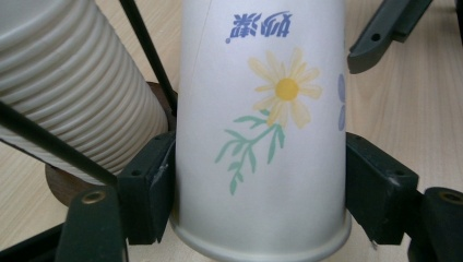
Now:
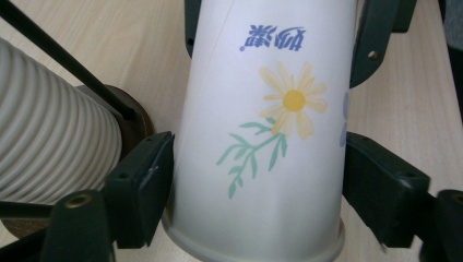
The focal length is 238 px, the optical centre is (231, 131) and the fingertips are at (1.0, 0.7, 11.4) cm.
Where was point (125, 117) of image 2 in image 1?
[172, 112]
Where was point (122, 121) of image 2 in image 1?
[170, 116]
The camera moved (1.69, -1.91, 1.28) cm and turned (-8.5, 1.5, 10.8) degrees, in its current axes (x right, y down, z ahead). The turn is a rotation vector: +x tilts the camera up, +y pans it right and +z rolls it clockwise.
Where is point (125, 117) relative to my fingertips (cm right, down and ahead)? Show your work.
Match in image 1: (172, 112)
Lens distortion: small
With the camera's turn undone = (172, 112) rotated by (8.5, -1.5, -10.8) degrees = (158, 88)
Shift in x = 158 - 125 = 33 px
Pixels from centre = 158 - 231 = -73 px
Depth = (focal length * move right - pixels from centre * move ahead) / shift = (238 * 1.69 - (-73) * 1.28) / 33 = (402.22 - (-93.44)) / 33 = 495.66 / 33 = 15.0 cm
Right of the camera = (x - centre x) * depth / focal length = (125 - 231) * 15.0 / 238 = -6.7 cm
Down from the camera = (y - centre y) * depth / focal length = (117 - 131) * 15.0 / 238 = -0.9 cm
From the fingertips = (right, down, depth) - fingertips = (-6.7, -0.9, 15.0) - (1.0, 0.7, 11.4) = (-7.7, -1.6, 3.6) cm
Between the fingers? no
